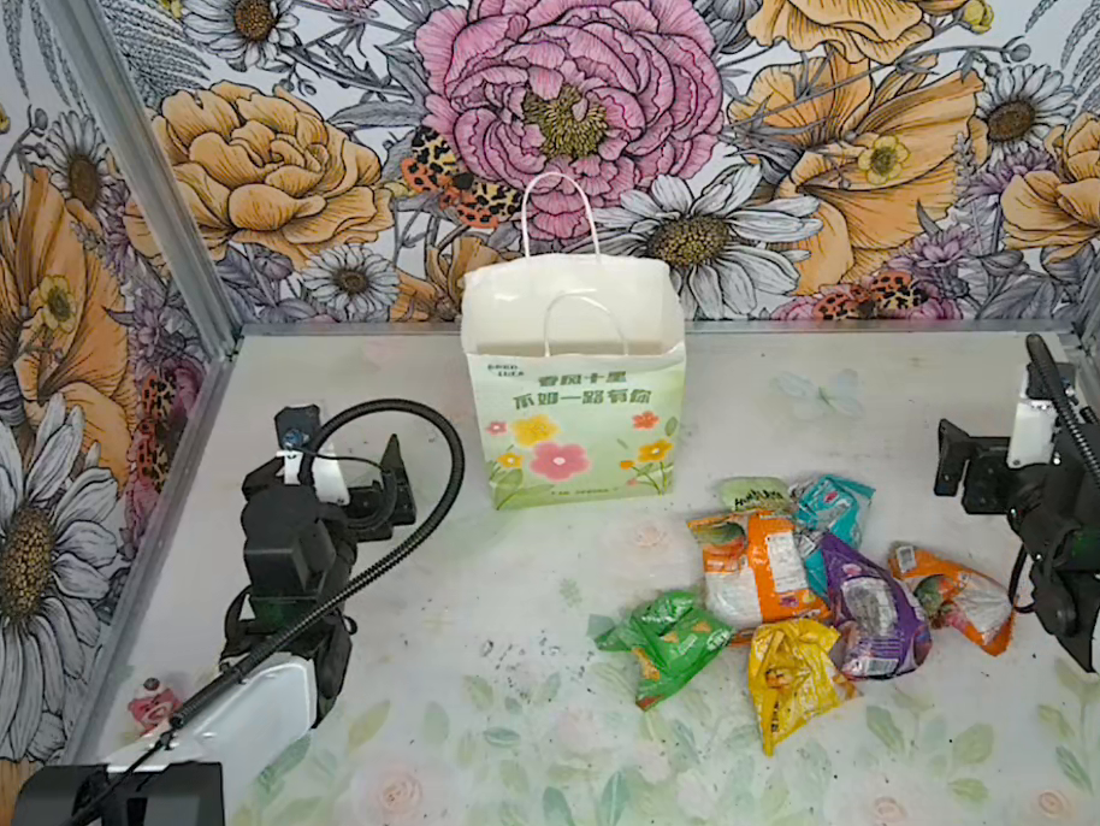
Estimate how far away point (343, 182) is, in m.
1.099
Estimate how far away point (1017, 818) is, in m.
0.838
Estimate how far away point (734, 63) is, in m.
0.994
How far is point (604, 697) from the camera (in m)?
0.911
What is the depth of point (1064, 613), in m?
0.651
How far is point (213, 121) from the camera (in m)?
1.036
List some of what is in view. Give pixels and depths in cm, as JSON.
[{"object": "green snack packet", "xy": [672, 641], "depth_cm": 86.8}, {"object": "yellow snack packet", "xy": [797, 680], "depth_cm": 85.3}]
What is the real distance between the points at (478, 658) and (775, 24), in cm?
72.9
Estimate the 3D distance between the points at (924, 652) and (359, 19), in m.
0.861
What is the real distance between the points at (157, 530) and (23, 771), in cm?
30.5
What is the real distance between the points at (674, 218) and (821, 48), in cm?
26.4
